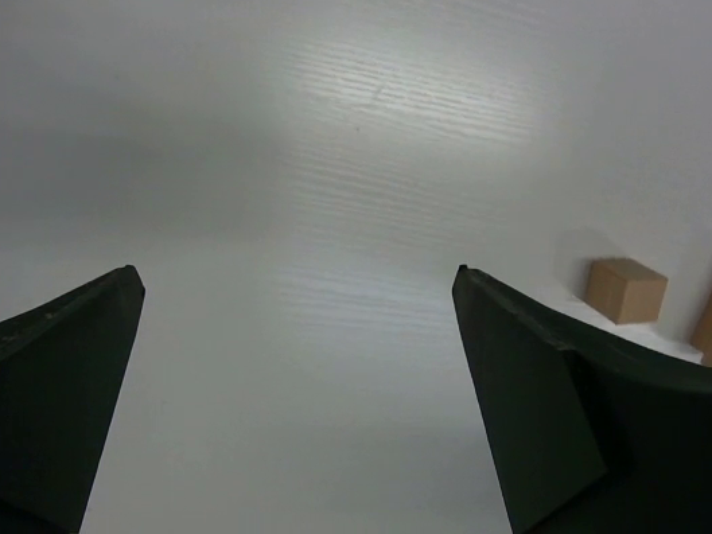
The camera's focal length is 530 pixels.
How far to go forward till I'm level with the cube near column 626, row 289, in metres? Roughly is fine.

About 0.08 metres

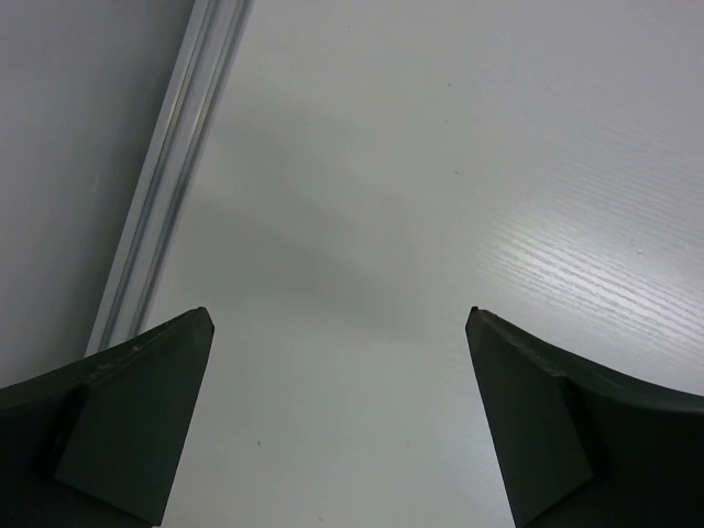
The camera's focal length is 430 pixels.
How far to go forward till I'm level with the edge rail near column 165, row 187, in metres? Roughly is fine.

About 0.17 metres

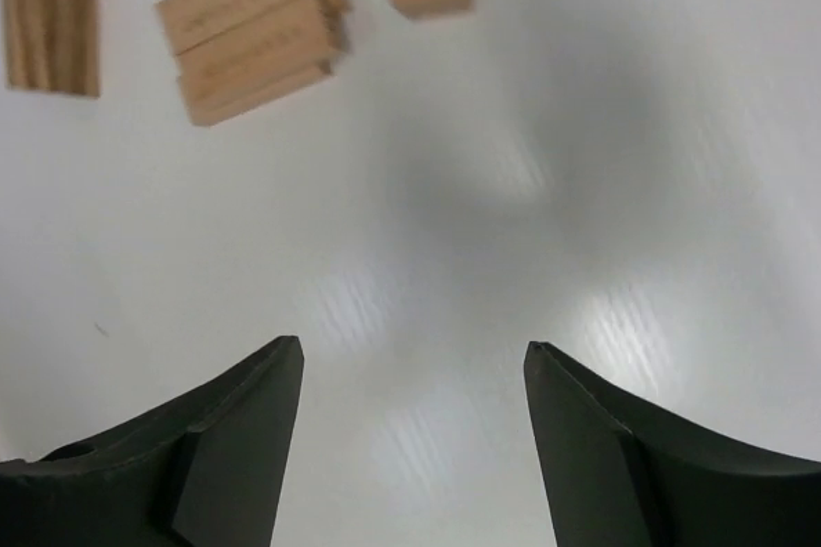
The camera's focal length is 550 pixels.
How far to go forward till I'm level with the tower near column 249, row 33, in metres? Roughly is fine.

About 0.15 metres

